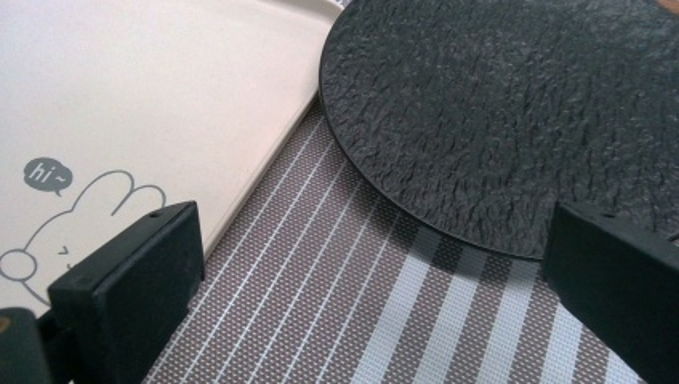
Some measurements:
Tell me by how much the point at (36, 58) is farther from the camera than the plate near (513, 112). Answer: 4.3 centimeters
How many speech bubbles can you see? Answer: Just one
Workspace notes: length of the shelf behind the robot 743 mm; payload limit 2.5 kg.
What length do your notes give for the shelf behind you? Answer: 743 mm
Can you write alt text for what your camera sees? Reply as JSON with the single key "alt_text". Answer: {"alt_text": "A pale tray with a line-drawn cartoon animal and a round black textured plate on a striped woven mat, with dark gripper fingers in the foreground."}
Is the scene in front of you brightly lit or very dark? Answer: Brightly lit
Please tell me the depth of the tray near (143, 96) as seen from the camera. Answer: 21.6 centimeters
